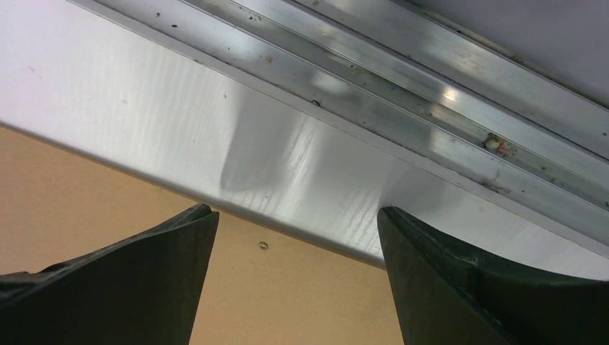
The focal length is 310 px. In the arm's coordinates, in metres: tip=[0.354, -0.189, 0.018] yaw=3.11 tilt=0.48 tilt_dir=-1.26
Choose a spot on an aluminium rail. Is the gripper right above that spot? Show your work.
Aluminium rail: pixel (445, 87)
Where the gripper would land: (299, 200)
Gap right in the image ≈ 0.062 m
Gap up in the image ≈ 0.057 m
Image right, in the arm's axes = (cos(yaw), sin(yaw)) = (cos(3.11), sin(3.11)) = (-1.000, 0.032)
Image up, in the arm's axes = (-sin(yaw), cos(yaw)) = (-0.032, -1.000)
Move = gap right × image right + gap up × image up = 0.062 × (-1.000, 0.032) + 0.057 × (-0.032, -1.000) = (-0.064, -0.055) m
New position = tip + move = (0.354, -0.189) + (-0.064, -0.055) = (0.290, -0.244) m
Distance to move = √((-0.064)² + (-0.055)²) = 0.084 m
Lined up (within 0.02 m)? 0.084 ≥ 0.02, so no
